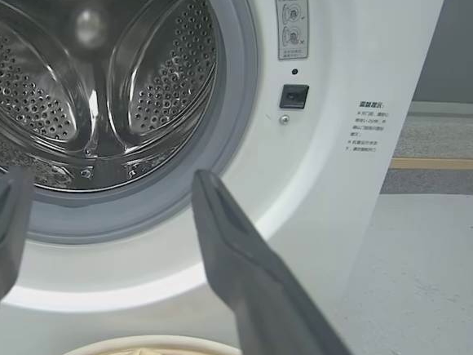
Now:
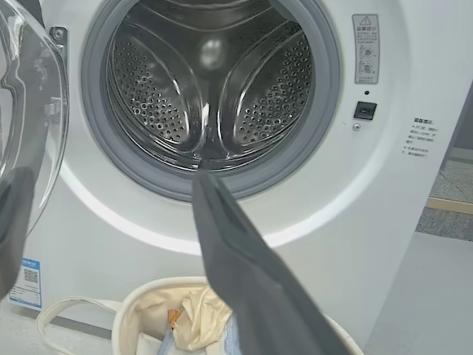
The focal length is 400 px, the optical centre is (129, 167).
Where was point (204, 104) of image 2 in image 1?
[89, 91]
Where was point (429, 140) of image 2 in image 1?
[378, 129]
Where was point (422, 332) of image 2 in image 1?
[352, 313]
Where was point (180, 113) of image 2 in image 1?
[63, 105]
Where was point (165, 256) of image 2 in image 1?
[60, 322]
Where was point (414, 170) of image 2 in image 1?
[362, 169]
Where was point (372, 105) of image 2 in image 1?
[302, 88]
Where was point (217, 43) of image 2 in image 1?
[94, 14]
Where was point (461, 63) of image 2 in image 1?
[417, 22]
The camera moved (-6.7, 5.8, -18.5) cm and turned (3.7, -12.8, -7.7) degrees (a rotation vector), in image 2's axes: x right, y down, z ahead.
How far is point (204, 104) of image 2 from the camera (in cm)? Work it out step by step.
Same point in image 1: (89, 91)
Lens distortion: small
Without the rotation = (89, 91) rotated by (-3.7, 12.8, 7.7) degrees = (187, 119)
Parallax in x = 187 − 204 = -17 px
Pixels from centre = 187 − 129 = 58 px
Depth = (focal length × move right − pixels from centre × move ahead) ÷ parallax = (400 × (-6.7) − 58 × (-18.5)) ÷ (-17) = (-2680 − (-1073)) ÷ (-17) = -1607 ÷ (-17) = 94.5 cm
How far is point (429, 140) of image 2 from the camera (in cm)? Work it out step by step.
Same point in image 1: (378, 129)
Lens distortion: too large to triangulate
Estimated depth ≈ 50.4 cm
